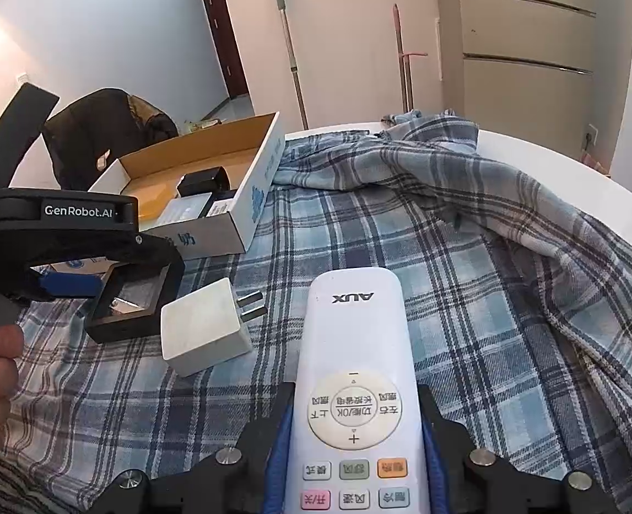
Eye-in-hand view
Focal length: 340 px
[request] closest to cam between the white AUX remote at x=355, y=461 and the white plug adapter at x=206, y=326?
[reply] white AUX remote
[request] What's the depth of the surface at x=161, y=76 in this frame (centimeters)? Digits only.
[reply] 264.9
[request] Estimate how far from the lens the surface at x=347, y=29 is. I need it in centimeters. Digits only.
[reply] 129.2
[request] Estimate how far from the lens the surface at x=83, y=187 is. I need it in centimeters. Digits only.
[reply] 129.9
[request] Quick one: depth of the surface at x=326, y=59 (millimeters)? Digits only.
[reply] 1405
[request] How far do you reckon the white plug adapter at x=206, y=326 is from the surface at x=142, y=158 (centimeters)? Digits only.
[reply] 32.6
